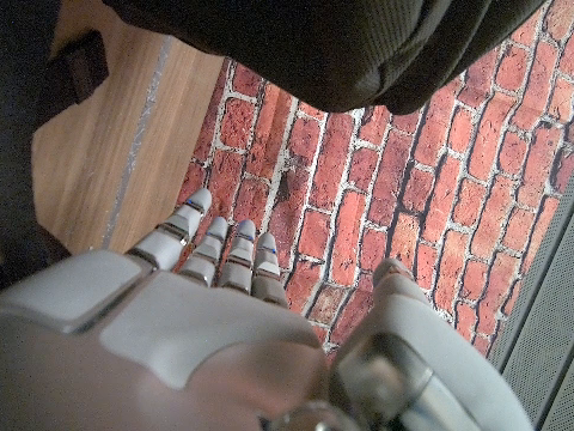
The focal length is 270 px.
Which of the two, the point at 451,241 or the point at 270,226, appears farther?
the point at 451,241

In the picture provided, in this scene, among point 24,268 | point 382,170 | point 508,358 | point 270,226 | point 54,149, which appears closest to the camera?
point 24,268

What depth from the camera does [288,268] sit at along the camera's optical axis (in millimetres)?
532

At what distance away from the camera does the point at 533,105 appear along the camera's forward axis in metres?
0.648

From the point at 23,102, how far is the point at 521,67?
2.835 feet

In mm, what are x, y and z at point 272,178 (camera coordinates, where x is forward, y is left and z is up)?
(531, 32, 66)

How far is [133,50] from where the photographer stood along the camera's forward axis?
0.203 metres

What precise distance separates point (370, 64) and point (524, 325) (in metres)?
1.736

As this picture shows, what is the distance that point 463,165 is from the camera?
0.633m

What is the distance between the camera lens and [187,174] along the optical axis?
507 mm

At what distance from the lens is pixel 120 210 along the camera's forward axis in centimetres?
27.5

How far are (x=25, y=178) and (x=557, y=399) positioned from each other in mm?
1726

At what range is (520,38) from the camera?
632 mm

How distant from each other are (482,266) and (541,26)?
0.505 m

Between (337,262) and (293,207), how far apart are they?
141 mm

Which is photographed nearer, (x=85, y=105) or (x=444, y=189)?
(x=85, y=105)

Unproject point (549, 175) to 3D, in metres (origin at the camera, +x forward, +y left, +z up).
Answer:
(0.665, -0.610, 0.085)

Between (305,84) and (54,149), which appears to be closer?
(305,84)

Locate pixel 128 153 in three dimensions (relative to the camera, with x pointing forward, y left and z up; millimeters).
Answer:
(251, 155, 55)

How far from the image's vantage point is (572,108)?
662 millimetres

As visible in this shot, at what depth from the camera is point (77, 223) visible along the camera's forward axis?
20.4 centimetres

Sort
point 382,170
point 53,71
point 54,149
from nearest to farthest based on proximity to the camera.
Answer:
point 53,71
point 54,149
point 382,170

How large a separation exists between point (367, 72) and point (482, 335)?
2.607ft
